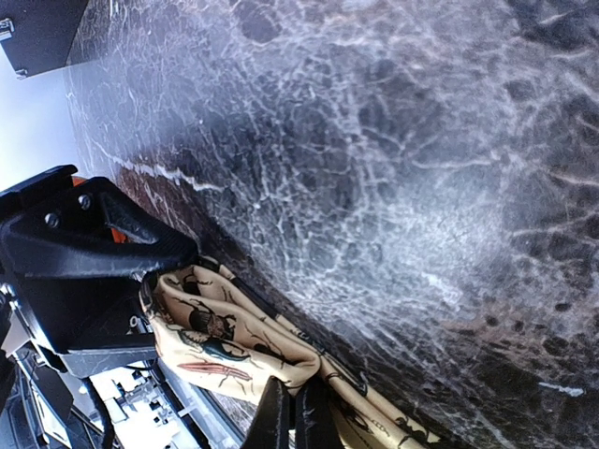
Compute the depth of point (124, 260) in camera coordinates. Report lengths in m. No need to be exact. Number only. 0.10
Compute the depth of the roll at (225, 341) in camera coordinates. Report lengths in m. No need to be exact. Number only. 0.09
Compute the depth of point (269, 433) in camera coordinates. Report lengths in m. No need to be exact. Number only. 0.06
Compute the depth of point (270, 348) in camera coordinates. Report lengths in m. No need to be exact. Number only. 0.09
